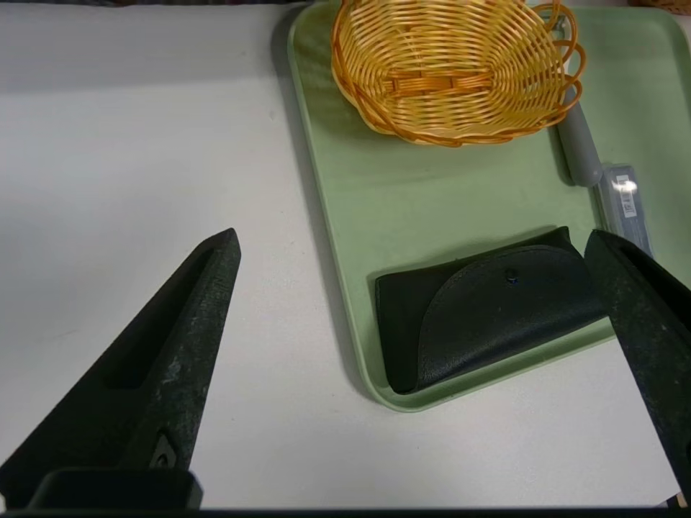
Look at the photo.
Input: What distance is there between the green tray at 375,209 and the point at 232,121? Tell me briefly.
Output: Somewhere around 10 cm.
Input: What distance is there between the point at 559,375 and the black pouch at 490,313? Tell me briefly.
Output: Somewhere around 11 cm.
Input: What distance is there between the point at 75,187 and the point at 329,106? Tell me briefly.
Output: Somewhere around 15 cm.
